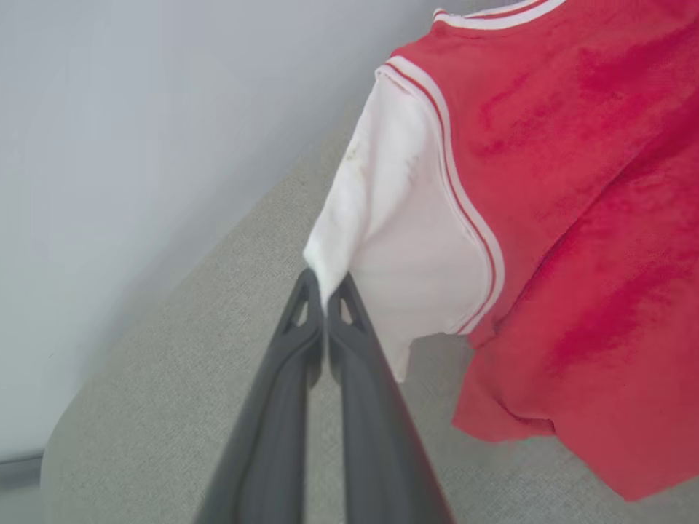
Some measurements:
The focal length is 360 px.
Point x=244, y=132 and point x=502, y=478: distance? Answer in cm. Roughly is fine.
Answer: 48 centimeters
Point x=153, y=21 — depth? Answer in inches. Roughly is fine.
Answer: 14 inches
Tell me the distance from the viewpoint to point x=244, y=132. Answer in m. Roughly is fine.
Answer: 0.49 meters
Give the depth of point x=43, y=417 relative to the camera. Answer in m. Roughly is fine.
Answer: 0.57 meters
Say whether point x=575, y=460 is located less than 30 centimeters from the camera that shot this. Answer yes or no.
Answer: yes
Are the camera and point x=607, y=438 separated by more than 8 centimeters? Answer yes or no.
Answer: yes
